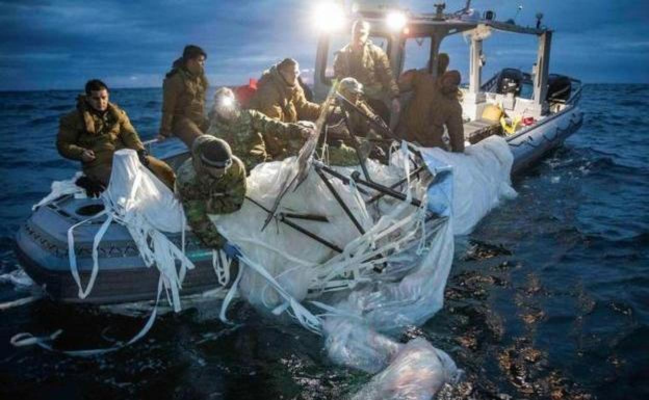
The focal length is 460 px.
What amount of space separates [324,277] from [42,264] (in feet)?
9.14

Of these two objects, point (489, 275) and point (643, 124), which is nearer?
point (489, 275)

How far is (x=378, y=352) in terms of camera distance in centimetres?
425

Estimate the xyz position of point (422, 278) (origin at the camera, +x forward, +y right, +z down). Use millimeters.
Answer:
(4859, 1032, 824)

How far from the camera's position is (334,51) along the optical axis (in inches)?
344

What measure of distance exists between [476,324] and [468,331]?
0.20m

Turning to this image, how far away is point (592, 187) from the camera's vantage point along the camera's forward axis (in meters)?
10.6

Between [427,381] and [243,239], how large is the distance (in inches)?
87.6

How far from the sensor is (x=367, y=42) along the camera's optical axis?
745 cm

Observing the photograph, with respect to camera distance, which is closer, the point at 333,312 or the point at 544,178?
the point at 333,312

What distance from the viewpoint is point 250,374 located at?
425 centimetres

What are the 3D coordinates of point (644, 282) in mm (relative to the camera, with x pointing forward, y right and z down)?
(6082, 4216, 1086)

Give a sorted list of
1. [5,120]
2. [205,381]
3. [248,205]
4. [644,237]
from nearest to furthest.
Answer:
1. [205,381]
2. [248,205]
3. [644,237]
4. [5,120]

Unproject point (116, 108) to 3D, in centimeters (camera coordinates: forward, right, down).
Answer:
(555, -250, -110)

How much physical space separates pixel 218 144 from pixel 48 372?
2.63m

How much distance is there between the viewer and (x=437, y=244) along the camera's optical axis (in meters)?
4.97

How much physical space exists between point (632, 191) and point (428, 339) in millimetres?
8303

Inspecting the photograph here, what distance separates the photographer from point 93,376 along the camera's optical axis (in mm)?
4211

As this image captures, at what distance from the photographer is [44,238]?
463 centimetres

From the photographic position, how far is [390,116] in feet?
26.0

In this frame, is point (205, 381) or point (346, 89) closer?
point (205, 381)

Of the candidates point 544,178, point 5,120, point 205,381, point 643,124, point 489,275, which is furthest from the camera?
point 5,120

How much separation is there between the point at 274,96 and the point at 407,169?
2.08 meters
